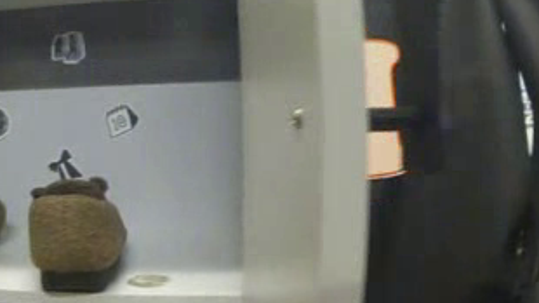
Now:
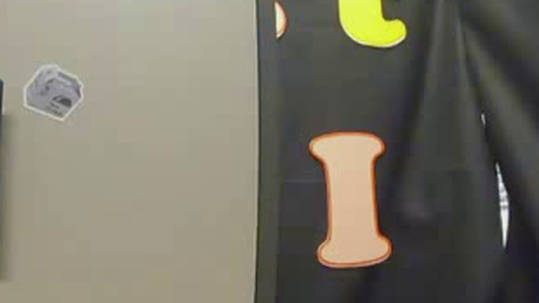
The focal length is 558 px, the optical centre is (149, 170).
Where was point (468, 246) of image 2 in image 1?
[493, 158]
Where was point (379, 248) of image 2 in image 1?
[401, 158]
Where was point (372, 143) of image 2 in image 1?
[390, 50]
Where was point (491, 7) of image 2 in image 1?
out of view
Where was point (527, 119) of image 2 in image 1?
out of view
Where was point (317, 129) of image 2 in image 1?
hidden
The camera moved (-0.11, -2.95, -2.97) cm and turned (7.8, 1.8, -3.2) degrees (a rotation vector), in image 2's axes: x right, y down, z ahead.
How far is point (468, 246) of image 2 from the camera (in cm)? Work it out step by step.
Match in image 1: (493, 158)
Lens distortion: too large to triangulate
Depth by eye ≈ 106.8 cm
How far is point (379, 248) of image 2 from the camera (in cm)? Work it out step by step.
Match in image 1: (401, 158)
Lens distortion: too large to triangulate
Depth by eye ≈ 111.3 cm
